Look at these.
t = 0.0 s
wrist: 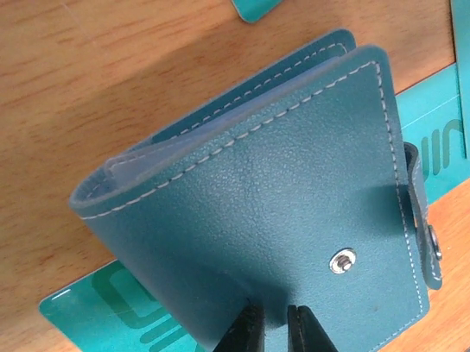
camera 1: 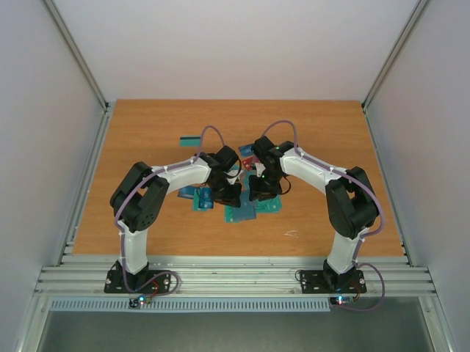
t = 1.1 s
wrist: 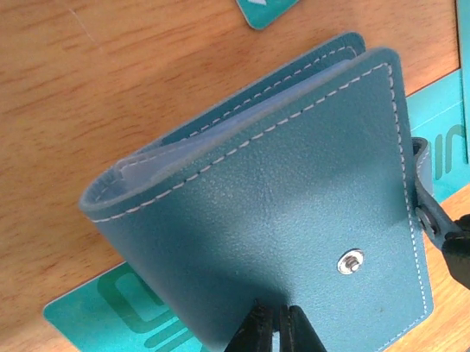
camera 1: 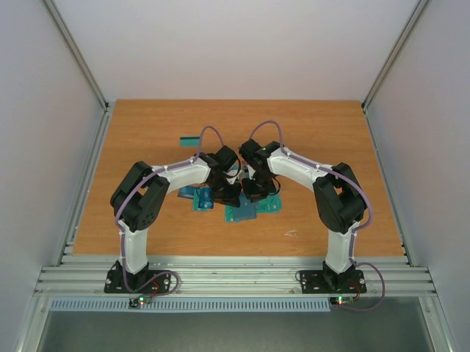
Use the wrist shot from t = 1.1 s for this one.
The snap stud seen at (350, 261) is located 27 millimeters from the end effector's fingertips.
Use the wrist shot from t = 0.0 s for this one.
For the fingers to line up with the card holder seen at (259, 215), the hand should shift 4 millimeters left.
